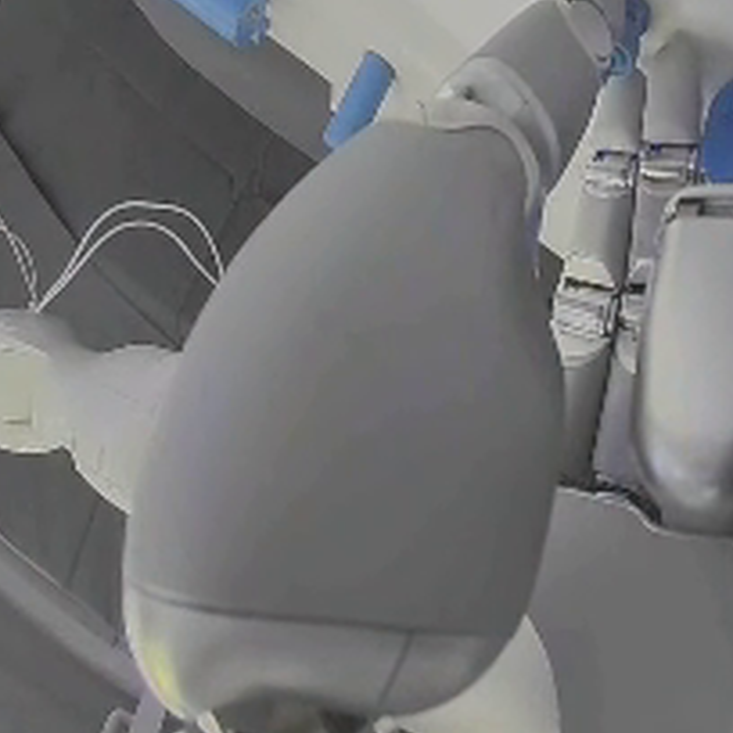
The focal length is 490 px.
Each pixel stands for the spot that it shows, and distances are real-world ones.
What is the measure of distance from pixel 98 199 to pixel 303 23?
1247 millimetres

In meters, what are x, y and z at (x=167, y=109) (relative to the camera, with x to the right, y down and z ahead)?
(-0.586, -0.534, 1.266)

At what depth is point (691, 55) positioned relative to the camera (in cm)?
9.0

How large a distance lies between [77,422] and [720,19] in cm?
46.8

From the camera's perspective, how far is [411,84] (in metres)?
0.207

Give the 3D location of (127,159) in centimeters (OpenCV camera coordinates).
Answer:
(-68.2, -41.0, 125.7)

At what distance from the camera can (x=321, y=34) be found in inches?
9.37

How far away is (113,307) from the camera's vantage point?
4.323ft

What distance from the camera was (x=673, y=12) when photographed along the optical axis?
8.5cm

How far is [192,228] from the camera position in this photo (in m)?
1.312

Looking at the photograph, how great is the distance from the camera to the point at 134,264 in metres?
1.315

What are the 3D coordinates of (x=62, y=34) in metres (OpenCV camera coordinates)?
(-0.926, -0.674, 1.168)

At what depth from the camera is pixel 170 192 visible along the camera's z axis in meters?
1.292

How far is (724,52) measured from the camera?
0.083m
